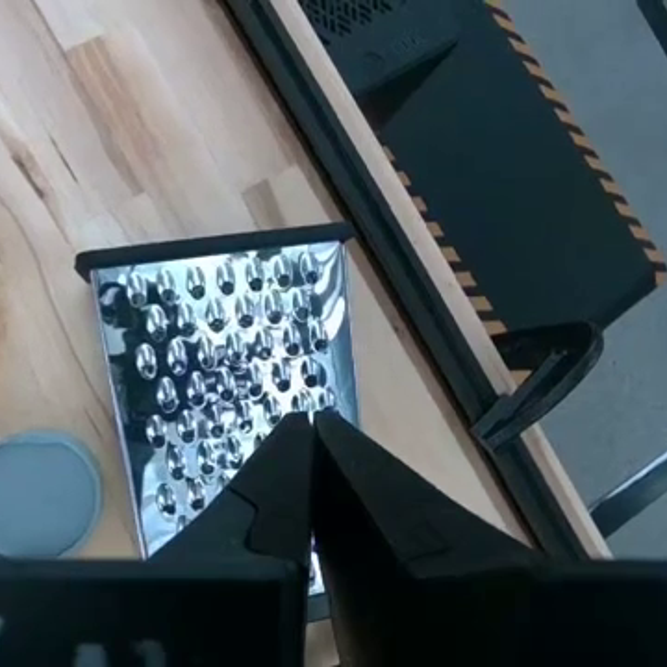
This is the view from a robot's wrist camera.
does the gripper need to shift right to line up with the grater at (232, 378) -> no
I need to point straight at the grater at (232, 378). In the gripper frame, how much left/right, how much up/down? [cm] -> Go 2.1 cm to the left and 5.8 cm down.
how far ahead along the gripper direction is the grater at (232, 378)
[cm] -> Estimated 15.3 cm.
